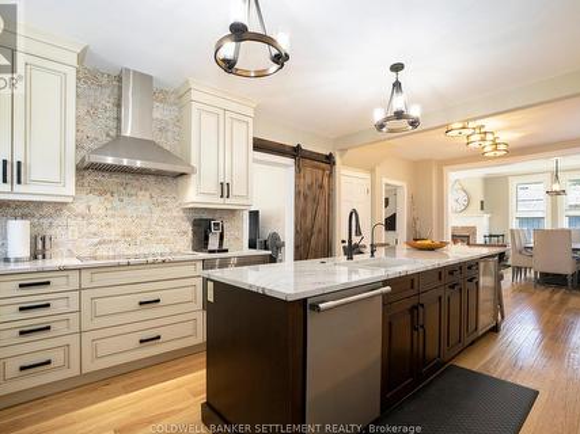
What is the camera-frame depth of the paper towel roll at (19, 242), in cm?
227.5
